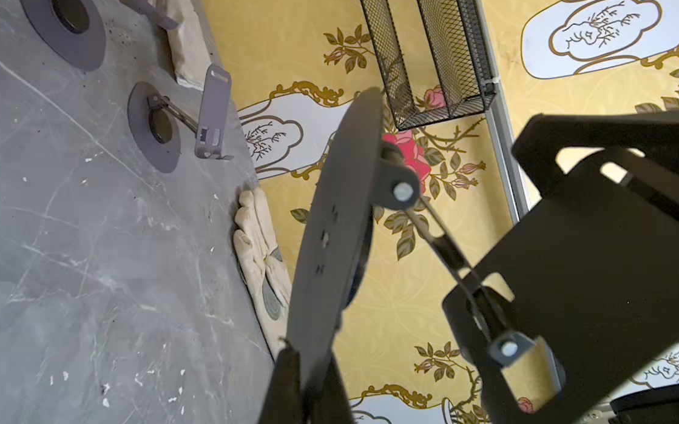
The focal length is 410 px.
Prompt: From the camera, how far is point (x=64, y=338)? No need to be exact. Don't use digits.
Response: Two hundred thirty-three millimetres

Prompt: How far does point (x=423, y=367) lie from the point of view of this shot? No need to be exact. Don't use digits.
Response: Eight hundred thirty millimetres

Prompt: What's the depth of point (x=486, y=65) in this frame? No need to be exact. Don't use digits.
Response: Six hundred twelve millimetres

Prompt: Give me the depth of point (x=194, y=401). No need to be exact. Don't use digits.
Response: Three hundred fifty-four millimetres

